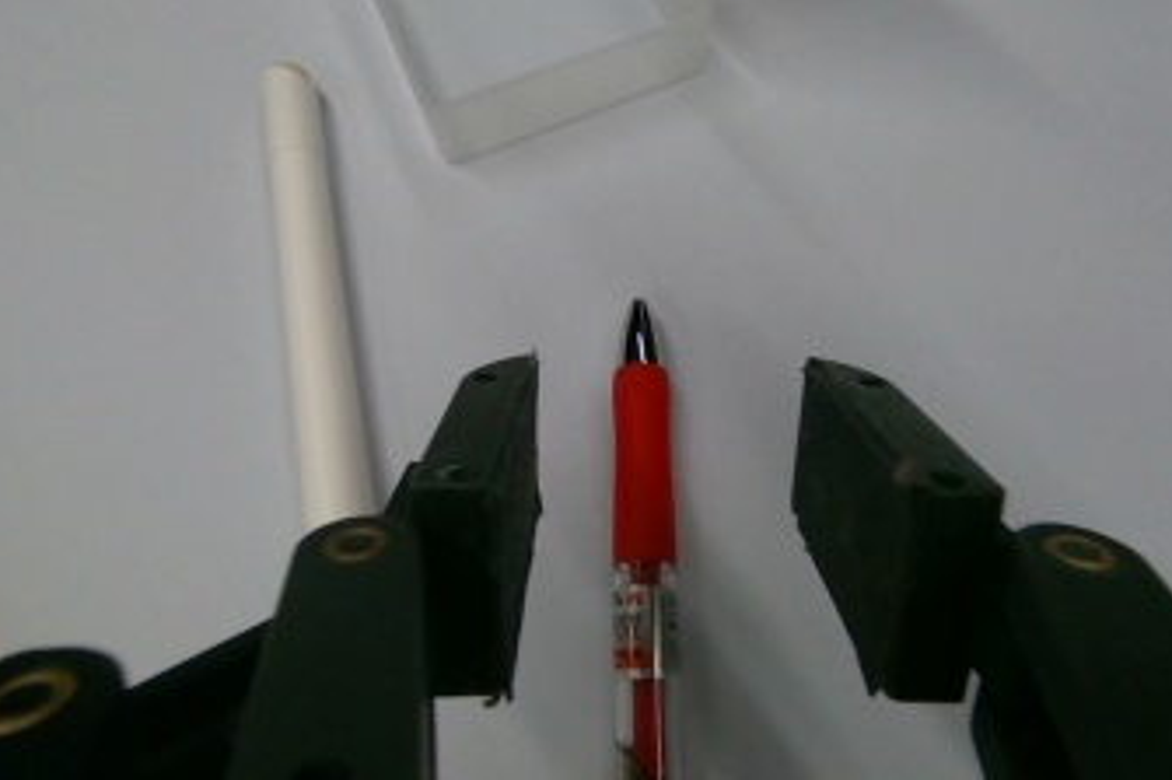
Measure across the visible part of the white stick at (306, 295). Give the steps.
True size: about 1.2 cm
Opposite edges: (285, 298), (344, 292)
Apparent size = sqrt((344 - 285)^2 + (298 - 292)^2) = 59 px
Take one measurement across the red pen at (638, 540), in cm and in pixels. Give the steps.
True size: about 1.1 cm
Opposite edges: (613, 540), (673, 540)
Apparent size = 673 - 613 = 60 px
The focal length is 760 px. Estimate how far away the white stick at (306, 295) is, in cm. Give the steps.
Distance = focal length * true size / apparent size = 760 * 1.2 / 59 = 15.5 cm
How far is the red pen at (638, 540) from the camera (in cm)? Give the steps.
Distance = focal length * true size / apparent size = 760 * 1.1 / 60 = 13.9 cm
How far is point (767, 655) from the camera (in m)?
0.141
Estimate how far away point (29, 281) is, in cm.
17.8
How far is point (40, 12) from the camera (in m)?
0.211
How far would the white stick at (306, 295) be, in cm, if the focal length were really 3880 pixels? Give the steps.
Distance = focal length * true size / apparent size = 3880 * 1.2 / 59 = 78.9 cm
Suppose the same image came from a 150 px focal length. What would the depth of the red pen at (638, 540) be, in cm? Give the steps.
Distance = focal length * true size / apparent size = 150 * 1.1 / 60 = 2.8 cm
